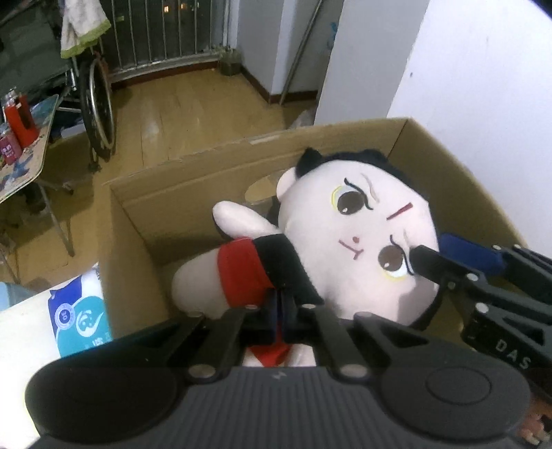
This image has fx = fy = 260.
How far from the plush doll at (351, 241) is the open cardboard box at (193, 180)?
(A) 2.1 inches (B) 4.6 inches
(B) 4.6 inches
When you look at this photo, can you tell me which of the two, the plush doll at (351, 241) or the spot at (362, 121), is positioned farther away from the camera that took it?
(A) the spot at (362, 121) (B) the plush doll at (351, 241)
(A) the spot at (362, 121)
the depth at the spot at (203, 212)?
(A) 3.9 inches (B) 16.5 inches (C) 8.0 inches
(C) 8.0 inches
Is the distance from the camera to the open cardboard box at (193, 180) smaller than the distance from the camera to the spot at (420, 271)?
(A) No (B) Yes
(A) No
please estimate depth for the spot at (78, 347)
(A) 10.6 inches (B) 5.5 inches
(B) 5.5 inches
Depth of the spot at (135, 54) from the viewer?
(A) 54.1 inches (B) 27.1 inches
(A) 54.1 inches
